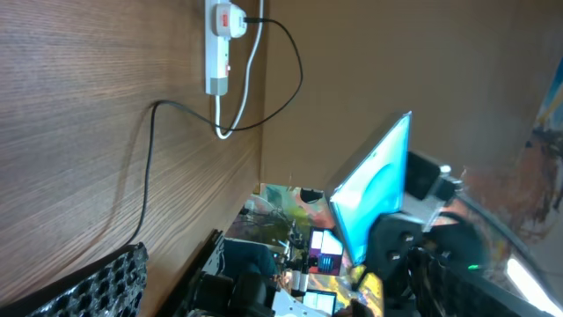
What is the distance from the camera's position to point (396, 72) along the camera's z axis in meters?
0.823

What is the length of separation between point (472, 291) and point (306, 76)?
0.857 meters

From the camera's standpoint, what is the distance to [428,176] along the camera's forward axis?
281 millimetres

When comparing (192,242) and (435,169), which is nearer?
(435,169)

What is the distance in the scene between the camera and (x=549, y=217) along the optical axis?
90.18 inches

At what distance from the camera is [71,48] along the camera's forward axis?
246mm

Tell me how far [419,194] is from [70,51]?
0.349 m

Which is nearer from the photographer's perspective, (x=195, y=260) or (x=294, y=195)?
(x=195, y=260)

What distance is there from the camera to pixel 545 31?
727mm

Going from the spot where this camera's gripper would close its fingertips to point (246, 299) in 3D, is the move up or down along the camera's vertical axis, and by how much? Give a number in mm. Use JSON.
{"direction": "down", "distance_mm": 204}

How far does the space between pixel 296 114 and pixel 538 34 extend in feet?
2.210

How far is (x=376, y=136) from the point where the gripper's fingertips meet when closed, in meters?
0.095

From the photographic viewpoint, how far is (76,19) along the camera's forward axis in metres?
0.247

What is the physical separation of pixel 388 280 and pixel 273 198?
2495 millimetres

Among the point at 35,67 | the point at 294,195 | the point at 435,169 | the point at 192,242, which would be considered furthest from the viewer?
the point at 294,195

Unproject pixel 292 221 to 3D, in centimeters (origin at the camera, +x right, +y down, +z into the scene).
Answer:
(9.9, 59.4, 273.4)

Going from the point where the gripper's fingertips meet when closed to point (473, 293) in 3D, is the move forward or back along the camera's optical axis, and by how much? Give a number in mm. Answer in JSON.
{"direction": "back", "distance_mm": 28}

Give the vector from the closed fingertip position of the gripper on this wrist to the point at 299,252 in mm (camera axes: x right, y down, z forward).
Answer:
(149, 755, 2325)

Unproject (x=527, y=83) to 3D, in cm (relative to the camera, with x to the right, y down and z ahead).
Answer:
(67.2, -20.8, 77.3)

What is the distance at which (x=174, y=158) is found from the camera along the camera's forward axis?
441 millimetres

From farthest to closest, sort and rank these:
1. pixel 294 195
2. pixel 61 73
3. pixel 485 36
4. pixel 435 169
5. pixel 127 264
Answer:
pixel 294 195, pixel 485 36, pixel 435 169, pixel 61 73, pixel 127 264

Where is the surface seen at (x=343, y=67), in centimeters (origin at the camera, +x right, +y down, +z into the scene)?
(18.2, -27.2, 84.5)

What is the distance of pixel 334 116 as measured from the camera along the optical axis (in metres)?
0.902

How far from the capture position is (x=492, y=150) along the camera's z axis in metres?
0.851

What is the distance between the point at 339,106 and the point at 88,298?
34.29 inches

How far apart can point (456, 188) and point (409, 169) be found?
0.152 feet

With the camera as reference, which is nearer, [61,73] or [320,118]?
[61,73]
